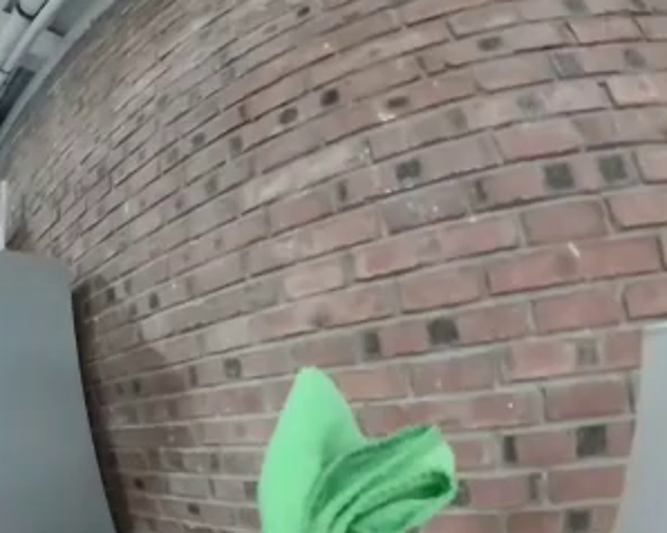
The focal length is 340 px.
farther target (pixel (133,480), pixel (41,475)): pixel (133,480)
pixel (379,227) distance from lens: 0.514 metres
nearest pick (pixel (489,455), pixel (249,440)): pixel (489,455)
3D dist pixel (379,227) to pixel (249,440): 0.421 metres
